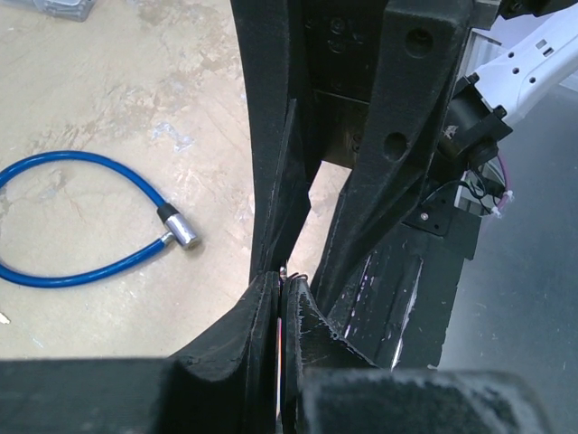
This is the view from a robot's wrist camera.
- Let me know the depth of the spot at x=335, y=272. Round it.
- 15 cm.
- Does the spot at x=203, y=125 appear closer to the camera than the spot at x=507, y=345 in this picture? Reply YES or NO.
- NO.
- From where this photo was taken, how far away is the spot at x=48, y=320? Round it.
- 42 cm.
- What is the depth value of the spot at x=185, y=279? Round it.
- 45 cm.
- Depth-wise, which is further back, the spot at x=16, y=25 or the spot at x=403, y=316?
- The spot at x=16, y=25.
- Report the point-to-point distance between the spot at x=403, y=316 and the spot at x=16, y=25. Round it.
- 67 cm.
